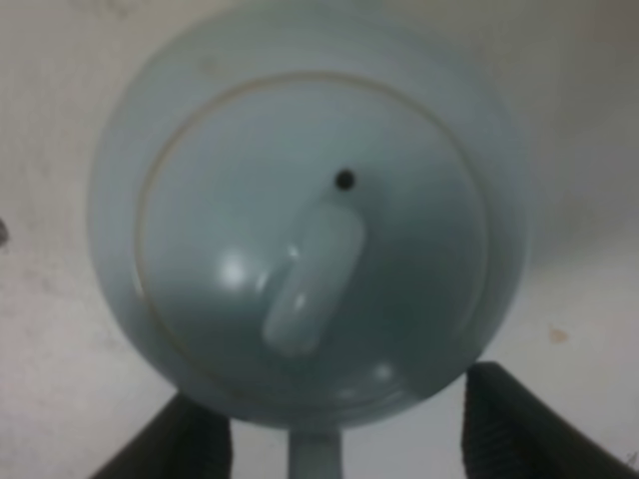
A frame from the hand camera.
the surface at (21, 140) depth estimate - 6.1 inches
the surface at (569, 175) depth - 6.5 inches
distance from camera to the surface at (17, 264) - 6.5 inches
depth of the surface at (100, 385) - 6.9 inches
